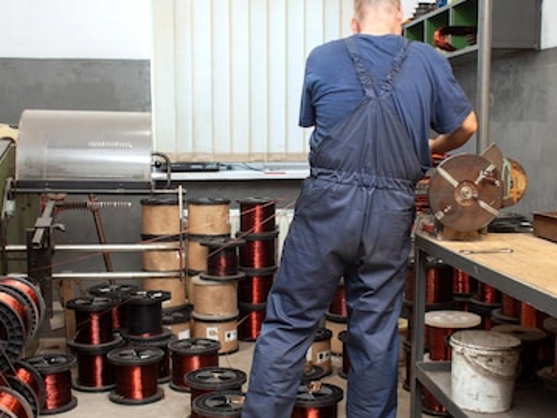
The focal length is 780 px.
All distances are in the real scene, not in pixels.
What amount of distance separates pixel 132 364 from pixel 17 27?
3.24 meters

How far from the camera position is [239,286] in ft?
15.6

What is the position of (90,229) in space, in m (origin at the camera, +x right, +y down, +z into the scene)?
(-1.45, 0.16, 6.09)

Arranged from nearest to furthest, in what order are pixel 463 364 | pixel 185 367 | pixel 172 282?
pixel 463 364 → pixel 185 367 → pixel 172 282

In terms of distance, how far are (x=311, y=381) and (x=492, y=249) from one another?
46.9 inches

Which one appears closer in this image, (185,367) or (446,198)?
(446,198)

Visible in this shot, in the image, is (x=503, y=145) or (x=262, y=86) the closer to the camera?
(x=503, y=145)

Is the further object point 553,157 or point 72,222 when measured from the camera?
point 72,222

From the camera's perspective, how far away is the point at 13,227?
4.47 meters

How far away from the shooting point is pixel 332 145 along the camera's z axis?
2.87m

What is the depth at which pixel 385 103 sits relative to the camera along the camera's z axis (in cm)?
286

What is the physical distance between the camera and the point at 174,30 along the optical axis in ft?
19.8

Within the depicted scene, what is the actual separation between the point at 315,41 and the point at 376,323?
3671 millimetres

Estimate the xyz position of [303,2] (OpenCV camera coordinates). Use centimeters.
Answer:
(19, -160, 614)

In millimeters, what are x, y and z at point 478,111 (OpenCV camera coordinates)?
(919, -448, 3595)

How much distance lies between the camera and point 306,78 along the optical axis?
10.0 ft

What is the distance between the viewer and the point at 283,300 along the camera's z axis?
2.98 metres

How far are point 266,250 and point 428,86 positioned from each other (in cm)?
197

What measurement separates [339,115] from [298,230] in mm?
455

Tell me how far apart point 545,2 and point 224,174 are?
2698 millimetres

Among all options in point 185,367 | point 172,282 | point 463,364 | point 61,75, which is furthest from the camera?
point 61,75

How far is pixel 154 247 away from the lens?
457cm

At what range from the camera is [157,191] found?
4669 millimetres
